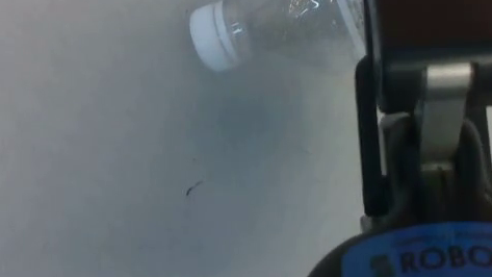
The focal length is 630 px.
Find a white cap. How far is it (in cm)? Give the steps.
Position in the image: (211, 36)
Edge pixels: (203, 6), (222, 70)
Size in the image = √((222 − 203)² + (70 − 6)²) = 67 px
Physical size ≈ 3.1 cm
Distance from the camera = focal length × physical size ÷ size in the image = 630 × 3.1 ÷ 67 = 29.1 cm
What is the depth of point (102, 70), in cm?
35.1
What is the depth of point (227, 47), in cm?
29.4
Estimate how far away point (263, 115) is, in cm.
37.3
